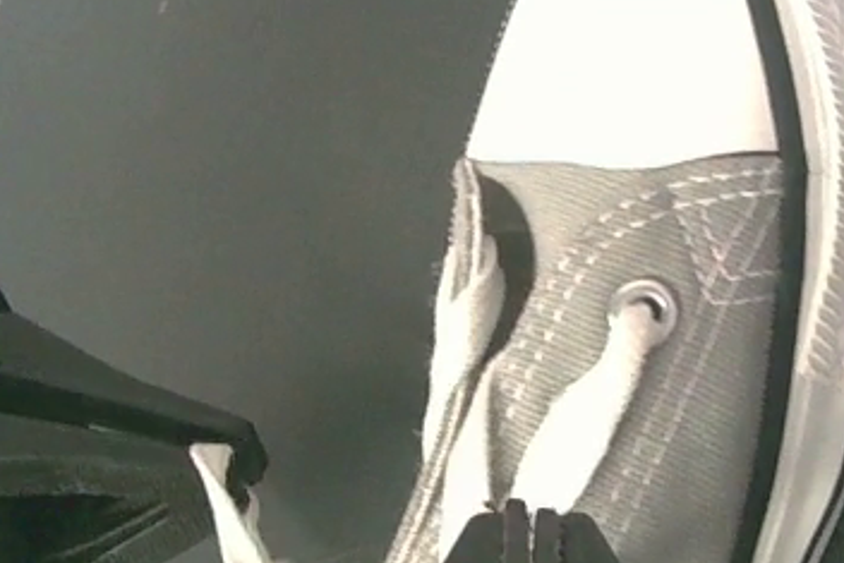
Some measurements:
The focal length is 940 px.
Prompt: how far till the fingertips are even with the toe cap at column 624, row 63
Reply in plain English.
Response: Roughly 6.5 cm ahead of the tips.

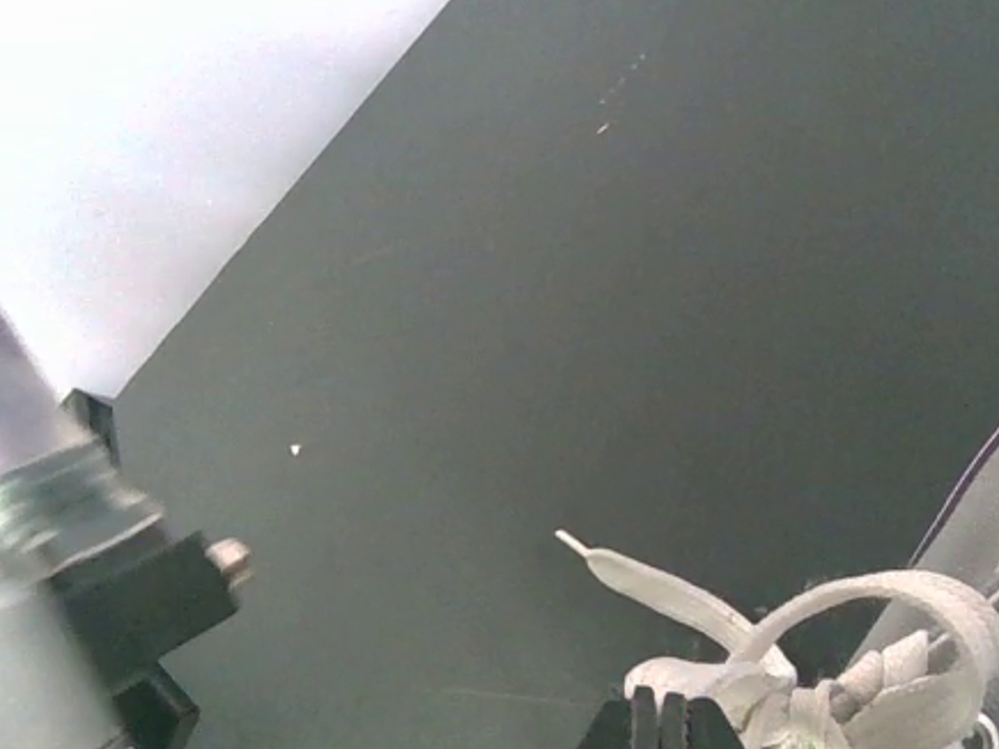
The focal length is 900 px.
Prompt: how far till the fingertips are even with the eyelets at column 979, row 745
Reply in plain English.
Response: Roughly 2.4 cm ahead of the tips.

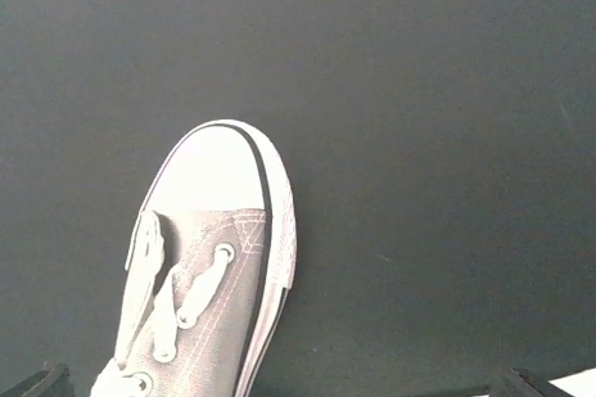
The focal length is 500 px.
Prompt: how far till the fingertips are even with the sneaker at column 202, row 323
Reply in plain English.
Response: Roughly 10.1 cm ahead of the tips.

